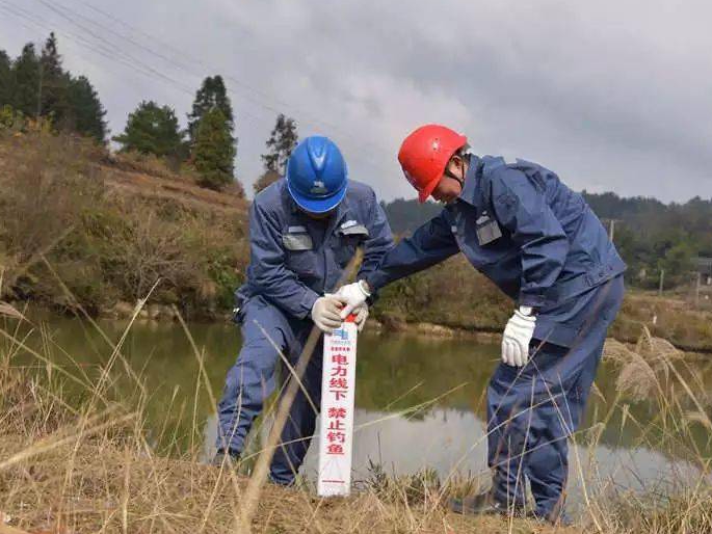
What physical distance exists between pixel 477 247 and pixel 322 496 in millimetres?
1131

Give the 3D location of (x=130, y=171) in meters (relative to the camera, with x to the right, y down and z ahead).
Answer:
(-7.76, -3.27, 25.82)

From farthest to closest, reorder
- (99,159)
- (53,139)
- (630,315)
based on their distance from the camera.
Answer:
1. (99,159)
2. (630,315)
3. (53,139)

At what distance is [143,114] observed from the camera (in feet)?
120

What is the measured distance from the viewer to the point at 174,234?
56.1 ft

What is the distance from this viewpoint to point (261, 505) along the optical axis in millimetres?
2169

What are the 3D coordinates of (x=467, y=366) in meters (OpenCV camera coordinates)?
(2.02, 1.80, 13.59)

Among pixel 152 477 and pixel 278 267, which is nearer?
pixel 152 477

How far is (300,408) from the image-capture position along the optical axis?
364 centimetres

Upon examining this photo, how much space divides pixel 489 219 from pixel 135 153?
94.4 feet

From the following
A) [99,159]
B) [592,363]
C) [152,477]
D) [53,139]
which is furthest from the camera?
[99,159]

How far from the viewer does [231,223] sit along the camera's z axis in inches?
863

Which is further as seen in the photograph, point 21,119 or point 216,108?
point 216,108

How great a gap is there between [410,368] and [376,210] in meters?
8.94

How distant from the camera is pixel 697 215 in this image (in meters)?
75.6

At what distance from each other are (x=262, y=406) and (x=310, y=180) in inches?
39.1

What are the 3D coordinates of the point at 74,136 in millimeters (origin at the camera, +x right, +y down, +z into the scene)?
(-7248, -3357, 19303)

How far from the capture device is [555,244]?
8.80 ft

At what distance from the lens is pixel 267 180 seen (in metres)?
26.3

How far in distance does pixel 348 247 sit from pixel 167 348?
24.4 feet

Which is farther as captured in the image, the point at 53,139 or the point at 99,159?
the point at 99,159

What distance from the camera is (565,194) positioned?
116 inches

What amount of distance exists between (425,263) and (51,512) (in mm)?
1959
